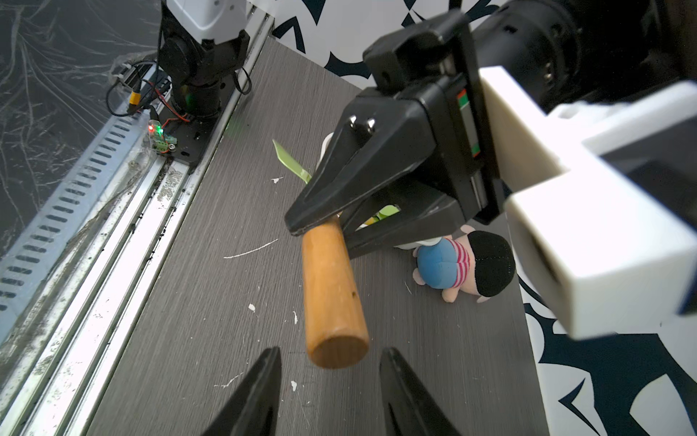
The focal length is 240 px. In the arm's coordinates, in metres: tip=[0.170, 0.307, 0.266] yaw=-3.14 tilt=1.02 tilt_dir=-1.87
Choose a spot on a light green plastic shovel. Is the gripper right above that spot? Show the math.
Light green plastic shovel: at (331, 286)
Going straight down, the gripper lands at: (338, 359)
Gap right in the image: about -0.008 m
Gap up in the image: about 0.023 m
Image right, in the arm's axes = (cos(yaw), sin(yaw)) = (cos(-3.14), sin(-3.14)) = (-1.000, -0.002)
Image up, in the arm's axes = (-sin(yaw), cos(yaw)) = (0.002, -1.000)
Move = gap right * image right + gap up * image up = -0.008 * (-1.000, -0.002) + 0.023 * (0.002, -1.000) = (0.008, -0.023) m
Goal = tip + move = (0.170, 0.307) + (0.008, -0.023) = (0.178, 0.284) m
Distance to move = sqrt(0.008^2 + (-0.023)^2) = 0.024 m
Lined up (within 0.02 m)? 0.024 >= 0.02, so no
